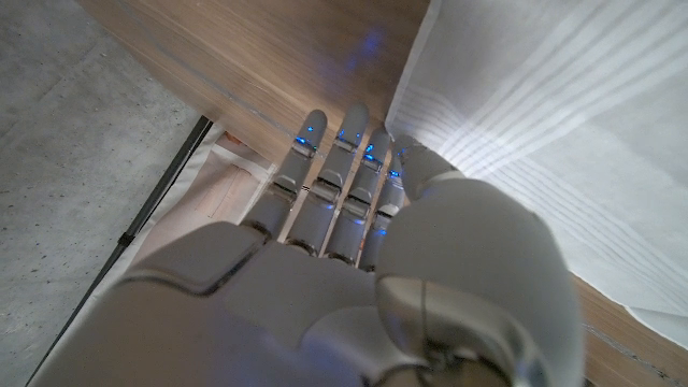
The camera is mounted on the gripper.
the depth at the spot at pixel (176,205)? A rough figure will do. 59 centimeters
